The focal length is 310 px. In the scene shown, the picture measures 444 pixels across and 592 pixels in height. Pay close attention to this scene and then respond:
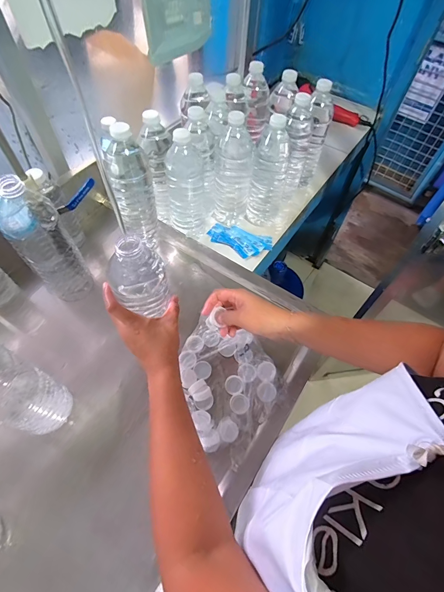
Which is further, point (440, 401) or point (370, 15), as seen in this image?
point (370, 15)

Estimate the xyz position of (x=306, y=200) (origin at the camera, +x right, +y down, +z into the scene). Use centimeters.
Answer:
(22.7, -25.7, 83.0)

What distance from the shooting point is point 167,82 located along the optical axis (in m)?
0.88

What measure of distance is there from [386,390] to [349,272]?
5.442 ft

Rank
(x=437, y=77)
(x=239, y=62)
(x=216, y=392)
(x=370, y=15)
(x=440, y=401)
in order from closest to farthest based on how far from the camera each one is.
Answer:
(x=440, y=401)
(x=216, y=392)
(x=370, y=15)
(x=239, y=62)
(x=437, y=77)

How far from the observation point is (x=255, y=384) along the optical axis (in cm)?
51.8

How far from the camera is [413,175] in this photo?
1.94m

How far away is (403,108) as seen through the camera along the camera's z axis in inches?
66.80

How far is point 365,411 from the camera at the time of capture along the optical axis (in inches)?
11.51

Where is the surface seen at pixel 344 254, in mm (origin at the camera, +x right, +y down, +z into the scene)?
(747, -252, 1877)

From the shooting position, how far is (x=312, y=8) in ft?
3.14

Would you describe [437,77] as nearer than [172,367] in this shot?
No

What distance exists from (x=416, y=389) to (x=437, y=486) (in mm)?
93

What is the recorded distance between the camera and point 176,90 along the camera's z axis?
906mm

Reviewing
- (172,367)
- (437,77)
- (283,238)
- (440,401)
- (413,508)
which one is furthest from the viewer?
(437,77)

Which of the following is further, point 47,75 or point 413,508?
point 47,75

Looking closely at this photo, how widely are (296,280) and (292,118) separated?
2.129ft

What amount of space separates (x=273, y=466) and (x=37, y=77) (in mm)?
728

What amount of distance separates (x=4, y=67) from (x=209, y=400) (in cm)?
64.6

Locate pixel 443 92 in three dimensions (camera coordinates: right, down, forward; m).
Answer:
(1.130, -1.039, 1.572)

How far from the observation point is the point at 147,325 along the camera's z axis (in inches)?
16.80

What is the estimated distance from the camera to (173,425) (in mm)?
368

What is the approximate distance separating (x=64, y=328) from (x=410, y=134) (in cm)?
206.0
